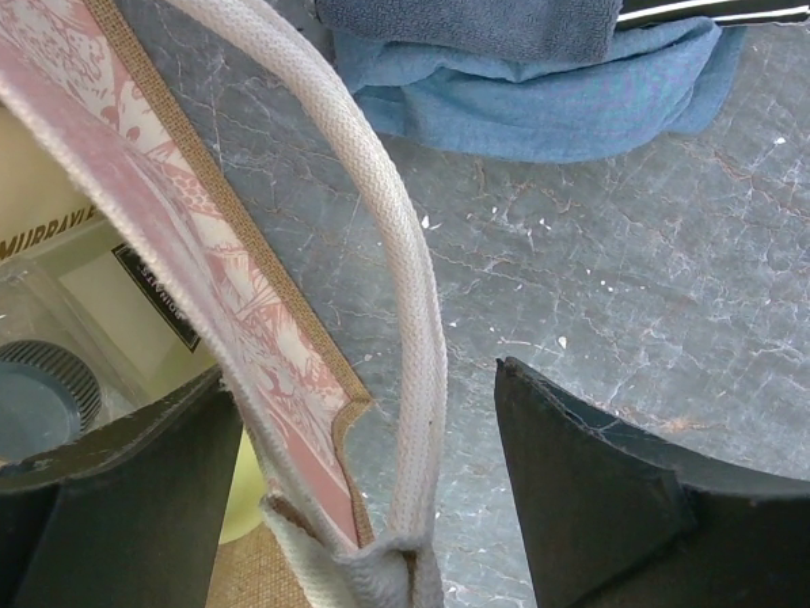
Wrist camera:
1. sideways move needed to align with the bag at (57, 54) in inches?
left: 5.9 inches
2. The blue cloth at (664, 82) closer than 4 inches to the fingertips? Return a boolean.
false
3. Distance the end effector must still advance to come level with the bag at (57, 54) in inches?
6.8 inches
